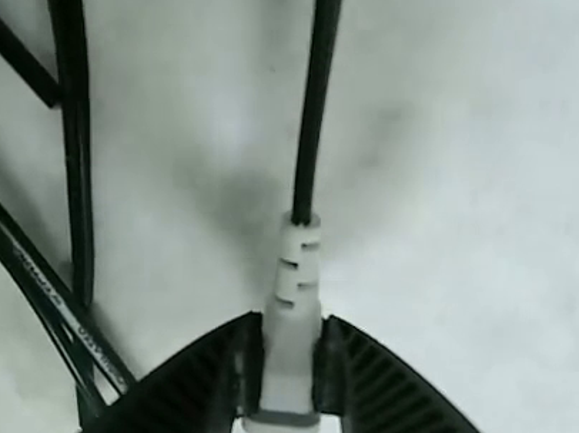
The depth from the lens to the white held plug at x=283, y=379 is 12.3 centimeters.
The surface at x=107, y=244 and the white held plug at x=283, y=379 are 4.7 centimeters apart.
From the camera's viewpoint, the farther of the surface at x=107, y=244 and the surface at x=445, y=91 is the surface at x=107, y=244.
